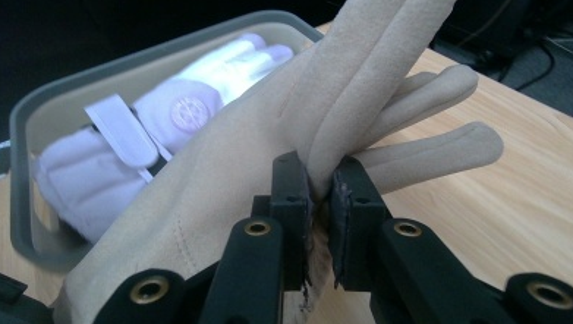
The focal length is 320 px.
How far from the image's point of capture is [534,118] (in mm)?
327

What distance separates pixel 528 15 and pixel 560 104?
1.181 ft

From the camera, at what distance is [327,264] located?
9.2 cm

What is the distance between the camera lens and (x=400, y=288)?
6.0cm

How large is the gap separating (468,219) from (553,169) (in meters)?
0.10

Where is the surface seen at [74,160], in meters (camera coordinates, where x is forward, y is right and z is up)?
(0.221, -0.150, 0.001)

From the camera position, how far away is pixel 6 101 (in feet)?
2.88

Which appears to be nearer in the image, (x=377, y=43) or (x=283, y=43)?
(x=377, y=43)

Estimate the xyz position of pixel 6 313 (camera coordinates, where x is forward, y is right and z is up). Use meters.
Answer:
(0.105, -0.095, -0.051)

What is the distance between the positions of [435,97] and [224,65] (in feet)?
0.69

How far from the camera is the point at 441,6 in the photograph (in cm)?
7.6

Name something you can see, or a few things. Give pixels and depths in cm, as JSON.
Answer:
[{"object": "bin", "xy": [28, 125], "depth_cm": 25.6}, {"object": "white glove", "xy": [154, 128], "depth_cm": 23.5}, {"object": "beige glove", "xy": [317, 128], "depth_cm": 10.1}]

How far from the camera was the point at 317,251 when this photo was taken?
0.305 ft

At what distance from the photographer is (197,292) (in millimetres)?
64

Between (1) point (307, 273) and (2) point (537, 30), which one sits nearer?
(1) point (307, 273)

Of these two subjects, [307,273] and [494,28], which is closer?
[307,273]

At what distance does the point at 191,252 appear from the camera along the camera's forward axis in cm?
9.4

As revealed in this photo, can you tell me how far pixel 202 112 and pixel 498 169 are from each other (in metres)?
0.26
